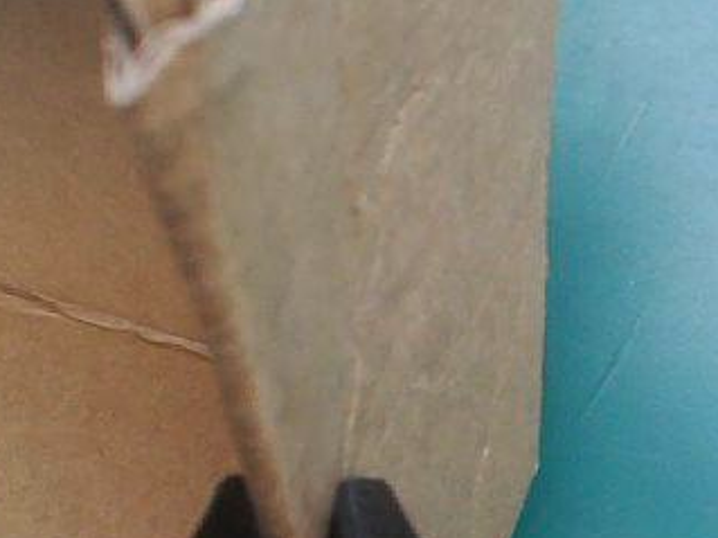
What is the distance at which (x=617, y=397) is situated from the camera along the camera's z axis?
277 millimetres

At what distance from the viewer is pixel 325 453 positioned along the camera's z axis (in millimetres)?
108

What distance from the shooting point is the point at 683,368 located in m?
0.274

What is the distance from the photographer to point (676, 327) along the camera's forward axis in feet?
0.905

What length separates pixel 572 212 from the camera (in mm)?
287

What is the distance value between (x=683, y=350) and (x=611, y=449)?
3.0 cm

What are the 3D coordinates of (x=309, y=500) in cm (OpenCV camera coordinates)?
(-0.5, 2.2, 10.5)

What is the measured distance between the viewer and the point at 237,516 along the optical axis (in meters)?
0.106

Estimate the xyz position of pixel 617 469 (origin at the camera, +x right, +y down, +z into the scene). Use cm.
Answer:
(6.2, 4.9, 27.5)

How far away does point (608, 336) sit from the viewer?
0.280 metres

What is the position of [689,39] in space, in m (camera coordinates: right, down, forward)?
(0.082, -0.057, 0.284)

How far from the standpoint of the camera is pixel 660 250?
0.279 meters

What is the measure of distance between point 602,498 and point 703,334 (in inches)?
1.83

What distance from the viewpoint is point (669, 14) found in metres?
0.287
